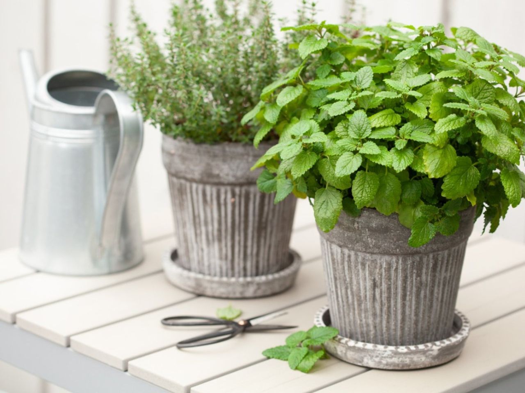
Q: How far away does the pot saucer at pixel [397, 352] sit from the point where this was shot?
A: Approximately 115.8 cm.
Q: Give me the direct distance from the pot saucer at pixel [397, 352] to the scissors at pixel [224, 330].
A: About 19.7 cm, straight-line.
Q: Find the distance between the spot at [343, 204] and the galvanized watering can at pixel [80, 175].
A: 37.6 cm
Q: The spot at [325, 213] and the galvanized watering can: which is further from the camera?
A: The galvanized watering can is further away.
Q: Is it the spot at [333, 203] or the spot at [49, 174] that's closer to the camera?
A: Should be the spot at [333, 203].
